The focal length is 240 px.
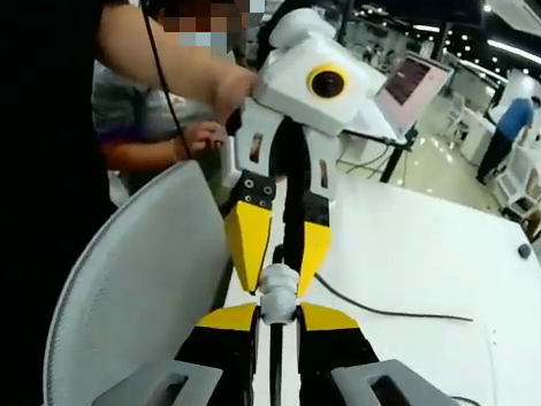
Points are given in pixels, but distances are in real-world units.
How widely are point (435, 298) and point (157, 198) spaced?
54.2cm

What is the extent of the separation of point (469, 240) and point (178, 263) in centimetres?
75.2

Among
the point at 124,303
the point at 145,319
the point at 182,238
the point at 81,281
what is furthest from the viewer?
the point at 182,238

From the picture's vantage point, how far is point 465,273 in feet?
1.480

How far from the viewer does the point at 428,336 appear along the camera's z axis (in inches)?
13.06

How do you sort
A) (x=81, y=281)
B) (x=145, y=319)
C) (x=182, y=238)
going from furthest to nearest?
(x=182, y=238) → (x=145, y=319) → (x=81, y=281)

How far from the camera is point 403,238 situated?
51.1 centimetres

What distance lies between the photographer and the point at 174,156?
575 mm

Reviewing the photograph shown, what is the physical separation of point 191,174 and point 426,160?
3.105m

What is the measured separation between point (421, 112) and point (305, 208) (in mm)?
538

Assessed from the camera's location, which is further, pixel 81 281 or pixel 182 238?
pixel 182 238

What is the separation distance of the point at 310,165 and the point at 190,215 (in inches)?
9.18

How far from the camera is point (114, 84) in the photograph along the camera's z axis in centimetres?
44.5

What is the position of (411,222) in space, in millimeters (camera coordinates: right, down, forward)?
(365, 56, 557)

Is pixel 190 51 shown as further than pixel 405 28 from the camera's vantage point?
No

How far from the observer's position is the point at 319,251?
0.471ft

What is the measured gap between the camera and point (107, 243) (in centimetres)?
22.0

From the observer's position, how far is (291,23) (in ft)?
0.452

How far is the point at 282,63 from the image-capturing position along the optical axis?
5.41 inches

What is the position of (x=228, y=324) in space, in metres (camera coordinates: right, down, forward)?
(-0.016, 0.048, 0.085)

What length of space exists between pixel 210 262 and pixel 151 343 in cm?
16.9

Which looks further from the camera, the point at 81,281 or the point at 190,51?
the point at 190,51

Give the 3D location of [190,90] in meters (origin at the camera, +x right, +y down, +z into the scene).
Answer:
(-0.093, -0.130, 0.249)
